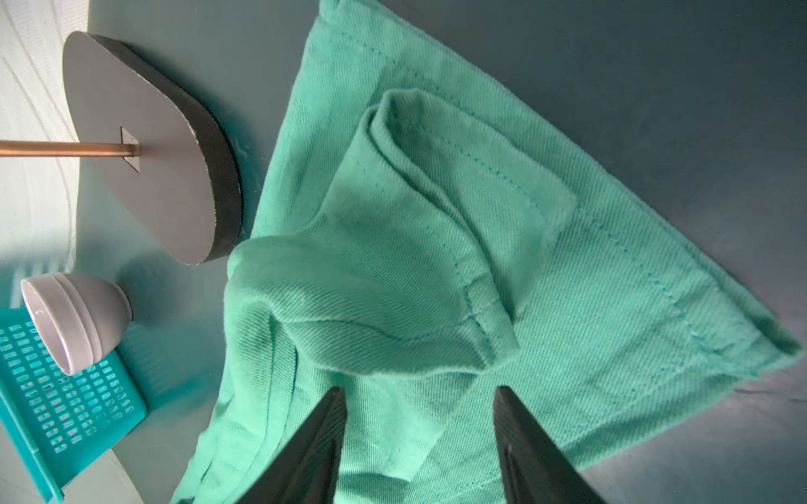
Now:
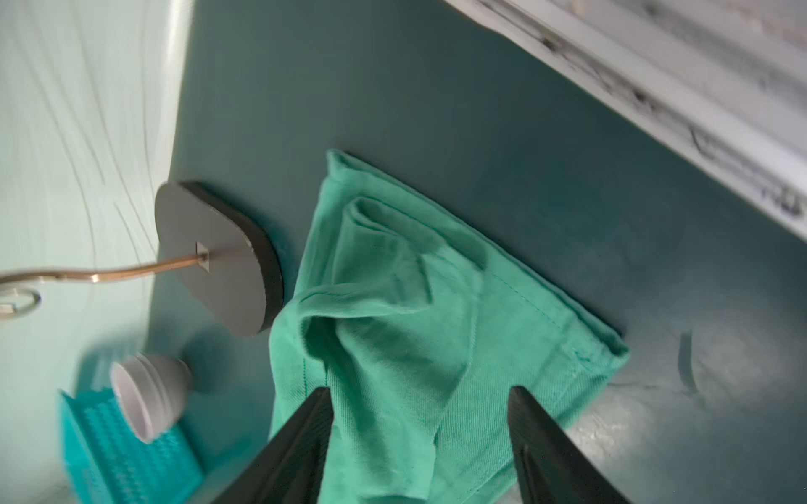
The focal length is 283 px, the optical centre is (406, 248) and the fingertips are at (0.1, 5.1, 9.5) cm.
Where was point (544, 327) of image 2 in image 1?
[642, 295]
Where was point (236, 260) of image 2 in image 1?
[176, 158]
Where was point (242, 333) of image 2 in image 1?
[187, 260]
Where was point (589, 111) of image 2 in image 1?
out of view
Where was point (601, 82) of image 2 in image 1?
out of view
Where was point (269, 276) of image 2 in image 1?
[222, 184]
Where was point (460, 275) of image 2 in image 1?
[518, 203]
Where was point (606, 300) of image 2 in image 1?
[761, 262]
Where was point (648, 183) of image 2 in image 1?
out of view
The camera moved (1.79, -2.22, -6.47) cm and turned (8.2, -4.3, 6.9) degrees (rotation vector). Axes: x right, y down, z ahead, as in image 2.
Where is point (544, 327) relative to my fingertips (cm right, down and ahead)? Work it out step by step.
Same point in image 1: (642, 295)
Lens distortion: small
Corrected for the turn = (642, 295) rotated by (-8.2, 4.3, -6.9) degrees = (695, 309)
Shift in x = 695 − 544 = 151 px
Pixels from centre = 695 − 406 = 289 px
Depth = (focal length × move right − pixels from centre × move ahead) ÷ shift = (283 × 1.79 − 289 × (-6.47)) ÷ 151 = (506.57 − (-1869.83)) ÷ 151 = 2376.4 ÷ 151 = 15.7 cm
Right of the camera ≈ 7.7 cm
Down from the camera ≈ 4.1 cm
Offset = (right, down, depth) − fingertips = (7.7, 4.1, 15.7) − (0.1, 5.1, 9.5) = (7.6, -1.0, 6.2) cm
Would closing now pinch that exact spot? no
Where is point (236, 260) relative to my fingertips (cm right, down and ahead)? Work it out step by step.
Same point in image 1: (176, 158)
Lens distortion: small, but non-square pixels can throw off triangulation
Estimated depth ≈ 27.4 cm
Right of the camera = (x − centre x) × depth ÷ focal length = (236 − 406) × 27.4 ÷ 283 = -16.5 cm
Down from the camera = (y − centre y) × depth ÷ focal length = (260 − 248) × 27.4 ÷ 283 = 1.2 cm
Offset = (right, down, depth) − fingertips = (-16.5, 1.2, 27.4) − (0.1, 5.1, 9.5) = (-16.6, -3.9, 17.9) cm
Would closing now pinch that exact spot? no
